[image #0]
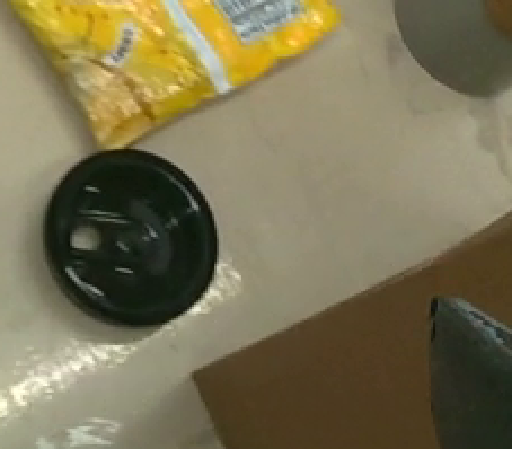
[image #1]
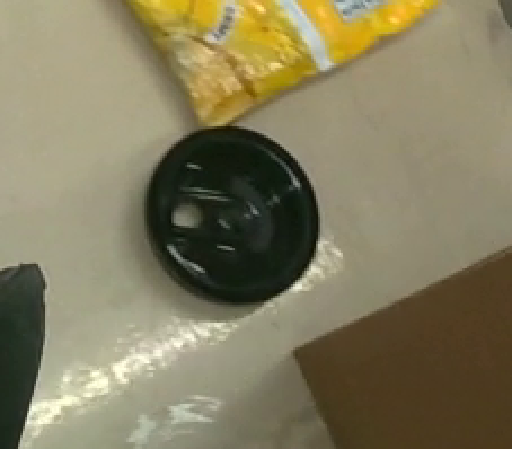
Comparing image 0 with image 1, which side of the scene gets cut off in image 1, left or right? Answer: right
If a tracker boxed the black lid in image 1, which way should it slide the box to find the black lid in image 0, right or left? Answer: left
